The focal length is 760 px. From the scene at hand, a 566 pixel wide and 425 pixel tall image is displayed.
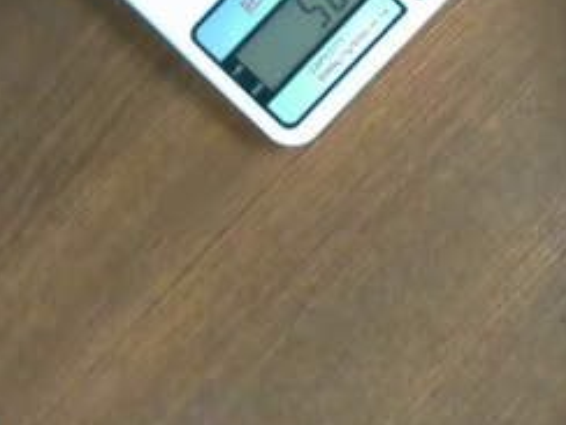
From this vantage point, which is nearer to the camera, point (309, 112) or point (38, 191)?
point (309, 112)

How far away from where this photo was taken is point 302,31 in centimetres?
29.7

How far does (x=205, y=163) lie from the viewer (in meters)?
0.317

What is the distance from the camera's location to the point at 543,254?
298mm

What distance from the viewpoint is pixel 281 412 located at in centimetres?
30.7

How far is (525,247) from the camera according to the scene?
0.299 m

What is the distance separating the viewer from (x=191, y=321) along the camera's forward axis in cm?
31.4

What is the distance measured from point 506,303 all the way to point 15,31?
235mm

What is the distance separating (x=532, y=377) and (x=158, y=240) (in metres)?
0.162

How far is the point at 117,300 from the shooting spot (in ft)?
1.043

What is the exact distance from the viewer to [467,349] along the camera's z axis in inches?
11.80

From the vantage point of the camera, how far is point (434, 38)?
1.011ft

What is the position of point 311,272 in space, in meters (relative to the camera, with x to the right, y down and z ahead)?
(0.013, 0.025, 0.309)

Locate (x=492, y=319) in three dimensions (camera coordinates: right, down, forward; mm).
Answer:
(85, 43, 299)

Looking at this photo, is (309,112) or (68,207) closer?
(309,112)

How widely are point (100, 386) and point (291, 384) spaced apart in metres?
0.078

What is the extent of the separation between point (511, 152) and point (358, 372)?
109 mm

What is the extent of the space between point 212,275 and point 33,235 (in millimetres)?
77

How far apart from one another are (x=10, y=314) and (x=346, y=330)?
13.9 centimetres

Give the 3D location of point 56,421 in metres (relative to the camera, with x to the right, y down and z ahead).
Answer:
(-0.091, 0.085, 0.318)
